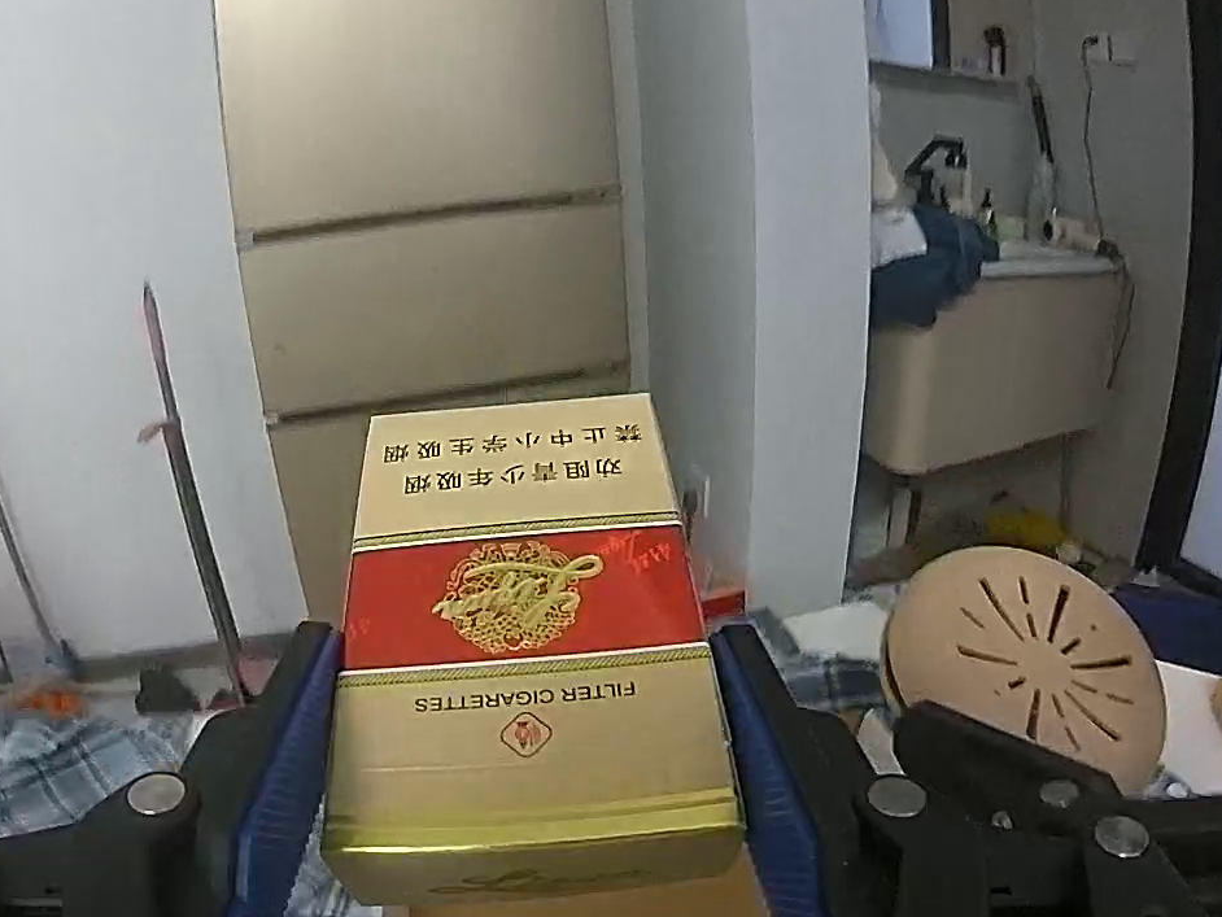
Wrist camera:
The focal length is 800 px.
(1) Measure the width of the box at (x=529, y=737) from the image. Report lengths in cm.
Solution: Just about 5.4 centimetres.
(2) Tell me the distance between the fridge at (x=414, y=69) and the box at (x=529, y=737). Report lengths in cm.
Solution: approx 99.6 centimetres
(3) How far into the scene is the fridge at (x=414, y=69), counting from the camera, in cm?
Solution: 94.8 centimetres or so.
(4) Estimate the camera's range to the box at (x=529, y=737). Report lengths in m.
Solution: 0.105 metres from the camera.
